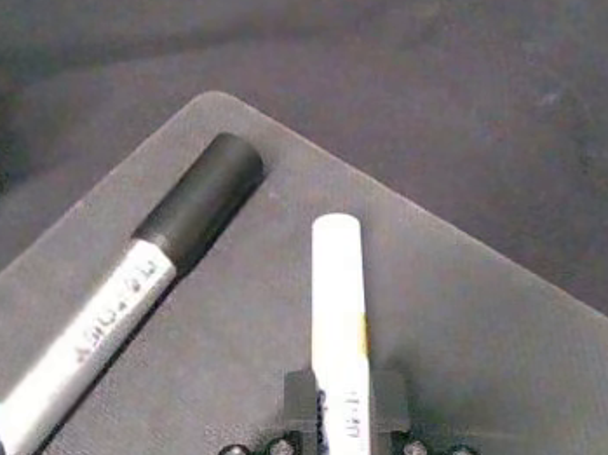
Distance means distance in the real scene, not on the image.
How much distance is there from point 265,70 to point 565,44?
11.8 cm

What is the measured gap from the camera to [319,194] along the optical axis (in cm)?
22.8

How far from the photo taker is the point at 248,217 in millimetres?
224

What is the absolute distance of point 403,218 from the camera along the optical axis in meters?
0.223

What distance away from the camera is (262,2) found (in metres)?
0.278

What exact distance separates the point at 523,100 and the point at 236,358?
0.140 metres

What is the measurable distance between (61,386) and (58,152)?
92 mm

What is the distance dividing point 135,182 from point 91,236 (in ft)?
0.078

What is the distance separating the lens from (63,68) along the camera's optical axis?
0.852ft

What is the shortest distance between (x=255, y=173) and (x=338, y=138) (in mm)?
36

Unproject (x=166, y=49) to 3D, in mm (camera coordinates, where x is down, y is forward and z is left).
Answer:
(-70, 265, 54)

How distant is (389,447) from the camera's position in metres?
0.141

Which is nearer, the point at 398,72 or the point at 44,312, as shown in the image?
the point at 44,312

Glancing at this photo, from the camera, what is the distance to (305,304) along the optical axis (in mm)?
208

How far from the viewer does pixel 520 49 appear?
0.263 m

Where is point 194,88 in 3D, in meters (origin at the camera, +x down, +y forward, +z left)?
(-0.052, 0.254, 0.041)

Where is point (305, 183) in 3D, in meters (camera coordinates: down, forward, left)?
(-0.015, 0.231, -0.001)

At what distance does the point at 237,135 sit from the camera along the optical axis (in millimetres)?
242

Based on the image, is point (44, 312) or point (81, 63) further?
point (81, 63)
